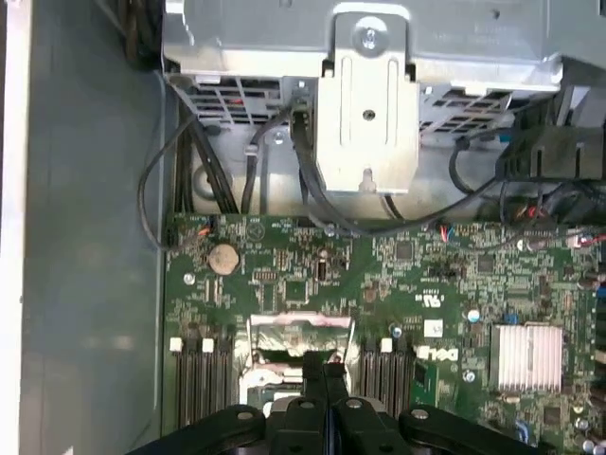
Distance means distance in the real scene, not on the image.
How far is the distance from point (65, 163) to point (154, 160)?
0.268 ft

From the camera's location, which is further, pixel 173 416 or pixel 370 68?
pixel 173 416

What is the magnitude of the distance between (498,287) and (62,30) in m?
0.28

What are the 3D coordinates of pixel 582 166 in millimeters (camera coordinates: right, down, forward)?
(142, -33, 187)

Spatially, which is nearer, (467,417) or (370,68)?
(370,68)

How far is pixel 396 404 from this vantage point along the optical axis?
0.26 metres

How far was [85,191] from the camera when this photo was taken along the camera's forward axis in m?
0.16

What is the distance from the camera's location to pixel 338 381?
134 mm

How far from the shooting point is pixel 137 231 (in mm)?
213

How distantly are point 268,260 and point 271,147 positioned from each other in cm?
8.1

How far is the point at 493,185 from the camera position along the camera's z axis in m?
0.24

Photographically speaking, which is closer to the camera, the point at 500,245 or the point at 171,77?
the point at 171,77

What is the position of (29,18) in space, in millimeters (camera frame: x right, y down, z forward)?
(-79, -62, 109)

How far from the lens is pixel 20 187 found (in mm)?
106

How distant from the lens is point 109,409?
18.4cm

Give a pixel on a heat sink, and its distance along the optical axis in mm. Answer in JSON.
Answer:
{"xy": [525, 356], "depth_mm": 253}

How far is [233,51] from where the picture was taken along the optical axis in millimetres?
175

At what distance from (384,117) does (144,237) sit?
0.498 ft
